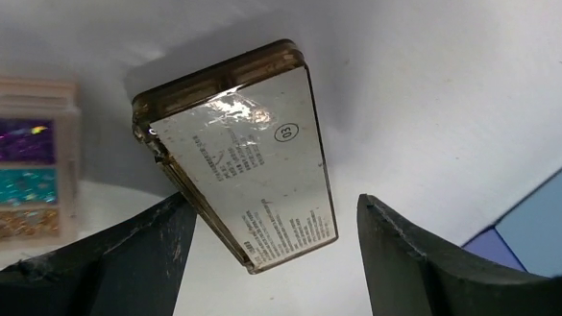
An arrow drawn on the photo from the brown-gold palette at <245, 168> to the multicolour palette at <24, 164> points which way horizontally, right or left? Left.
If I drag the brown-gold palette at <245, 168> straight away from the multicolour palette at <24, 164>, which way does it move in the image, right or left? Right.
